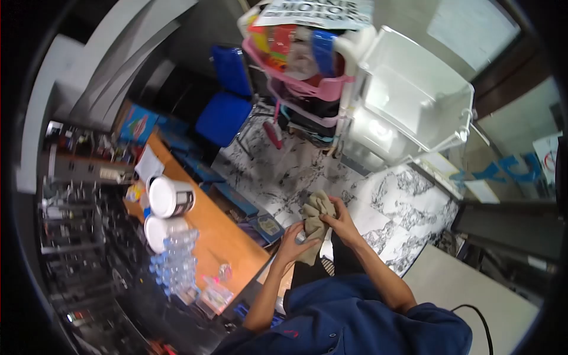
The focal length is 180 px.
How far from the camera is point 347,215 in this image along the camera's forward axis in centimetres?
51.2

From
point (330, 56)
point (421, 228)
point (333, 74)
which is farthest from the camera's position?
point (421, 228)

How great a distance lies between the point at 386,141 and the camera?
0.816 m

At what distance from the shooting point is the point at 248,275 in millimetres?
814

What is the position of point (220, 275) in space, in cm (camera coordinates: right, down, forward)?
(-35.6, 48.1, 76.6)

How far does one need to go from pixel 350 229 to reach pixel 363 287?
240mm

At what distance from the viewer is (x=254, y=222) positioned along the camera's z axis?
1301mm

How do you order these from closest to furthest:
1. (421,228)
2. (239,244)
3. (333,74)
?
(333,74), (239,244), (421,228)

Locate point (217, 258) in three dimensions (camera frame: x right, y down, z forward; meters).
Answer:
(-0.411, 0.433, 0.875)

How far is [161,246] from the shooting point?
28.71 inches

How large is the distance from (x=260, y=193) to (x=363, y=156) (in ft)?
3.257

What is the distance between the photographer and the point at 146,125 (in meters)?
1.293

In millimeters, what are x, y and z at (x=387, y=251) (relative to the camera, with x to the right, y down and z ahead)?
(897, 680, 1450)

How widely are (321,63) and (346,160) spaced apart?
1.163 m

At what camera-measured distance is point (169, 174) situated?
0.971 m

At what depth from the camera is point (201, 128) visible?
1.333 metres

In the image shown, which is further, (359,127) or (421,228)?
(421,228)

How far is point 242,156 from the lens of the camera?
1.738 meters

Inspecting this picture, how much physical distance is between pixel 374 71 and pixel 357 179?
1.101 meters

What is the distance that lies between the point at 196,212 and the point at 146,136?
1134 mm

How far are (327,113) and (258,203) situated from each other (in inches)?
45.92

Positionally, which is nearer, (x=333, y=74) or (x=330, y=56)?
(x=330, y=56)
